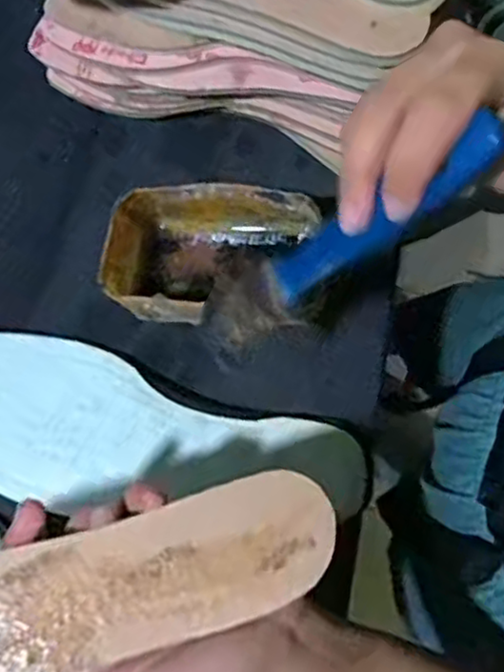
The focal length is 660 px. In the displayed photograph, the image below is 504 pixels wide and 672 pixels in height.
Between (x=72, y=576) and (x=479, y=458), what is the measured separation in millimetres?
244

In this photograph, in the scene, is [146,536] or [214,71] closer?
[146,536]

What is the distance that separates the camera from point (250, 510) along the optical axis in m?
0.310

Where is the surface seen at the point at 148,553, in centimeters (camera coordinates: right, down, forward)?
(-3.7, 8.0, 30.6)

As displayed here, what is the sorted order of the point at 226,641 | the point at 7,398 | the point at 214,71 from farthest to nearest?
the point at 7,398
the point at 214,71
the point at 226,641

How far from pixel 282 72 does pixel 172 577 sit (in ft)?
0.907

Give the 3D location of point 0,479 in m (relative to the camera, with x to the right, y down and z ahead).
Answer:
(-0.135, 0.071, 0.437)

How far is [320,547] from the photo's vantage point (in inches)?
12.06

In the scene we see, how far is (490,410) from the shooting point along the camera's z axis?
43.3cm

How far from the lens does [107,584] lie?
11.95 inches

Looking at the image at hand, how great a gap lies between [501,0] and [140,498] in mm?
692

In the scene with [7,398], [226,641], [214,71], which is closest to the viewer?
[226,641]

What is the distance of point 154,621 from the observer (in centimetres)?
30.0

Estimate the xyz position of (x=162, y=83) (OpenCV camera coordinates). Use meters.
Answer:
(-0.056, -0.160, 0.407)

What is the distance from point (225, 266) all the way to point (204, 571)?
0.673ft

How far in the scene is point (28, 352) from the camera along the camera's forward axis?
0.454 m

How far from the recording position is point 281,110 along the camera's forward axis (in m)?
0.428

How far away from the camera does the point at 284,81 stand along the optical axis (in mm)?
401

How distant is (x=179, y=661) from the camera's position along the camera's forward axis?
0.961 feet

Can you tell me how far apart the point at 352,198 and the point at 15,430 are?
0.295 m

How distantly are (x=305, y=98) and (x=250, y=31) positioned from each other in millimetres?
65
